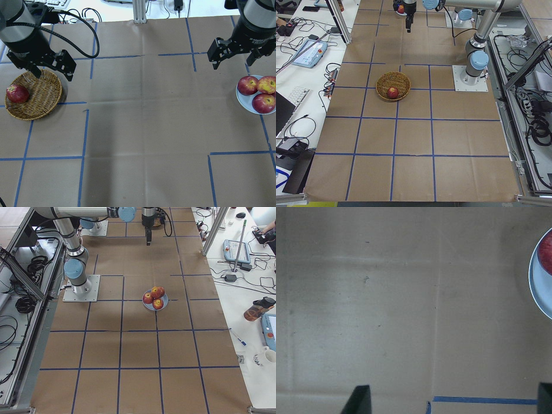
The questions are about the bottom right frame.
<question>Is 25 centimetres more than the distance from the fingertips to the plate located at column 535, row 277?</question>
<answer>No</answer>
